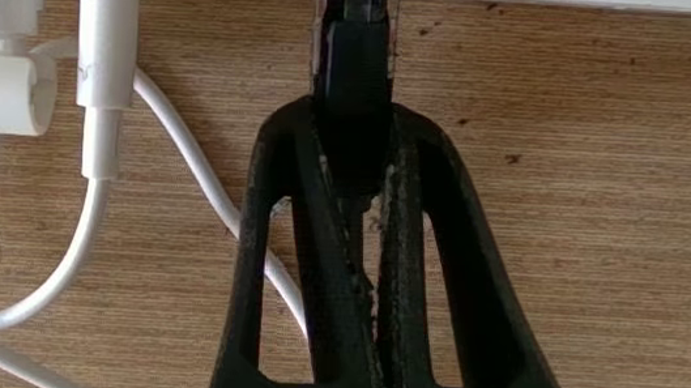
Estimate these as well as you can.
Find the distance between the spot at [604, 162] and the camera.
14.9 centimetres

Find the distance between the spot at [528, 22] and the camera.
14.2 centimetres

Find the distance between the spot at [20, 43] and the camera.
11.8 centimetres

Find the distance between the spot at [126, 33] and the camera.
11.6 centimetres

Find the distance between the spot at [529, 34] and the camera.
14.3 centimetres

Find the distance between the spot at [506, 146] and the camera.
14.7 centimetres

